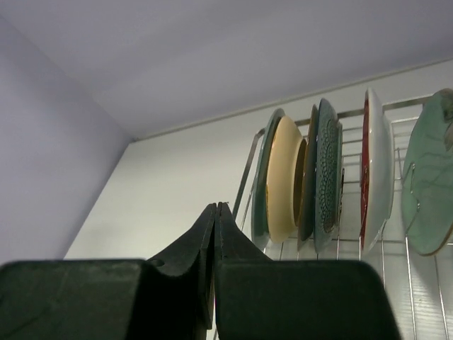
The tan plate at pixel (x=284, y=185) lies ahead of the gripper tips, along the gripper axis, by 12 cm.
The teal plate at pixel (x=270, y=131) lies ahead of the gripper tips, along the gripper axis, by 18 cm.
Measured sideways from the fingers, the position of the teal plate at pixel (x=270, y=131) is 6 cm to the right.
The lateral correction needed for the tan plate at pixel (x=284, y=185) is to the right.
